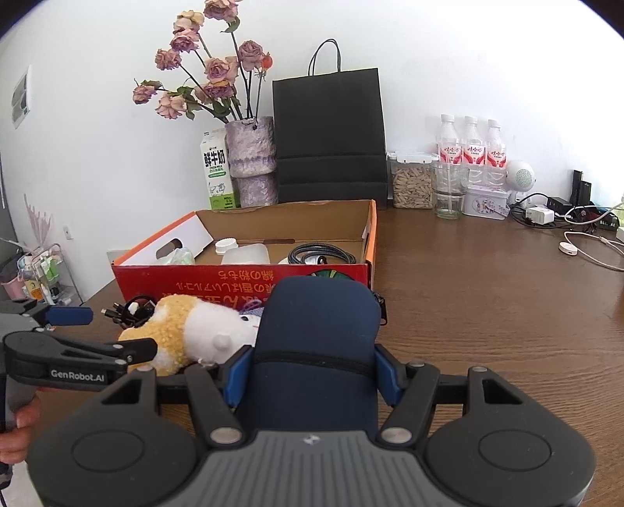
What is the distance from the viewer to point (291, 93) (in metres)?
0.57

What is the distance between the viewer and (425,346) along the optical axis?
252 millimetres

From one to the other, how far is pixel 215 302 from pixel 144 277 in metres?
0.10

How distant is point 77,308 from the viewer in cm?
21.6

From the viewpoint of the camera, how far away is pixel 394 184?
615mm

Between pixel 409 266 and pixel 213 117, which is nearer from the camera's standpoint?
pixel 409 266

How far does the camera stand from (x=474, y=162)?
0.58 metres

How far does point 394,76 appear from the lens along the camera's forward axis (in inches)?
22.35

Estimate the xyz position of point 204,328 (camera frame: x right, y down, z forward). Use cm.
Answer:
(-8.8, 3.8, 22.0)

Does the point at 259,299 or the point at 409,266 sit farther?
the point at 409,266

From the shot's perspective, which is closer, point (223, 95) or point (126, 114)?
point (223, 95)

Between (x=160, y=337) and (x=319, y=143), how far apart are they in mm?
554

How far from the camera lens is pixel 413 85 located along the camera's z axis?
0.57m

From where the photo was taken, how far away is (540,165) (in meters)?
0.56

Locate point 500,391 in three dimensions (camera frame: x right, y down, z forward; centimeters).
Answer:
(5.8, 3.4, 7.1)

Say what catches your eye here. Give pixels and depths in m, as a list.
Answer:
- box (242,275): 0.279 m
- dark blue case (318,343): 0.114 m

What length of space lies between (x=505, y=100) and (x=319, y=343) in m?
0.79

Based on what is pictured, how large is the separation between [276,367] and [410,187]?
23.68 inches
